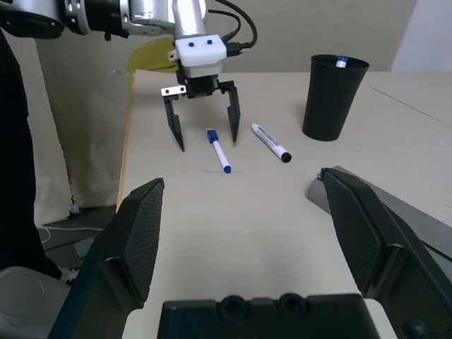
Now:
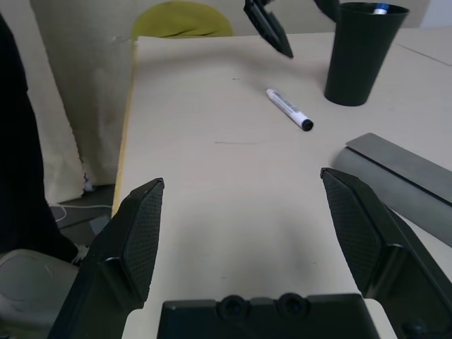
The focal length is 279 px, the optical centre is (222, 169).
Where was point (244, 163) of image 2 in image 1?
[229, 190]
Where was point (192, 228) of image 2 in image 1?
[183, 246]
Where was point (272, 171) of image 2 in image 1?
[254, 197]
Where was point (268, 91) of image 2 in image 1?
[253, 126]
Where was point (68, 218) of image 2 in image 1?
[53, 240]
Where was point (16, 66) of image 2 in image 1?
[21, 95]
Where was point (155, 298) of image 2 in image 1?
[150, 305]
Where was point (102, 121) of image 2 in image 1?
[93, 144]
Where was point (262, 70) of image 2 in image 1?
[248, 106]
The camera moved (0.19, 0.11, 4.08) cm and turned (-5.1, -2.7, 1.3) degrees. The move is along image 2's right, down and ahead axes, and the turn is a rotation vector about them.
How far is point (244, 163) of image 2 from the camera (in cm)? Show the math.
Same point in image 1: (229, 190)
Lens distortion: small
With the camera's turn undone = (229, 190) rotated by (5.1, 2.7, -1.3) degrees = (242, 165)
Parallax in x = 242 - 244 = -2 px, too small to triangulate
Depth by eye ≈ 29.6 cm
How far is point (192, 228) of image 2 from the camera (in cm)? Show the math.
Same point in image 1: (183, 246)
Lens distortion: small
With the camera's turn undone = (183, 246) rotated by (5.1, 2.7, -1.3) degrees = (198, 220)
Parallax in y = 220 - 228 = -8 px, too small to triangulate
Depth by eye ≈ 22.8 cm
